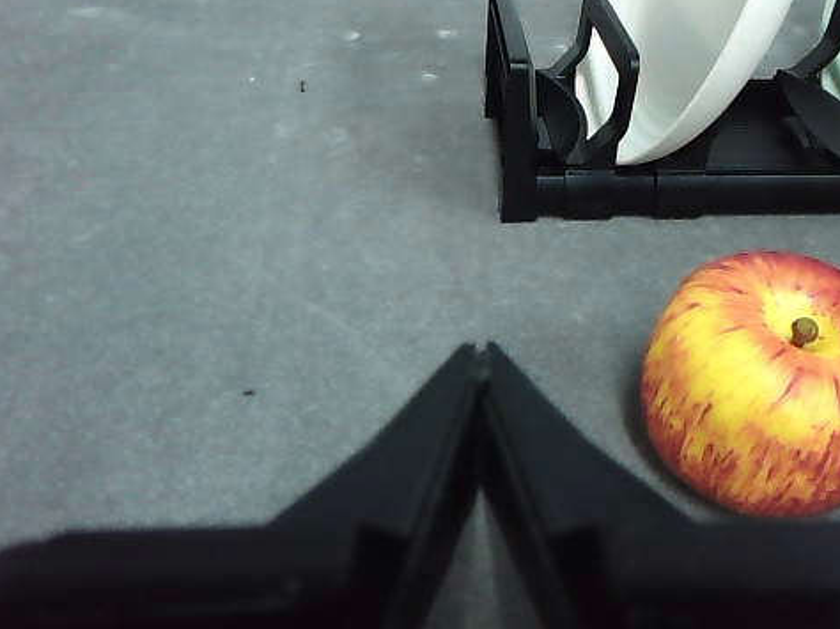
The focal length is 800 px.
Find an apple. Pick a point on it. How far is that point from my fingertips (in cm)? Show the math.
Where the fingertips would meet: pixel (484, 399), depth: about 12.3 cm
Apple: pixel (780, 372), depth: about 20.8 cm
Forward = object depth - fingertip depth = 20.8 - 12.3 = 8.5 cm
Right of the fingertips: about 7.7 cm
Down from the fingertips: about 1.3 cm
Straight-line distance = sqrt(forward^2 + right^2 + down^2) = sqrt(8.5^2 + 7.7^2 + 1.3^2) = 11.5 cm
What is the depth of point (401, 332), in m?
0.302
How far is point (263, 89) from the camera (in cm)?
47.2
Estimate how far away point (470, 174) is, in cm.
40.0
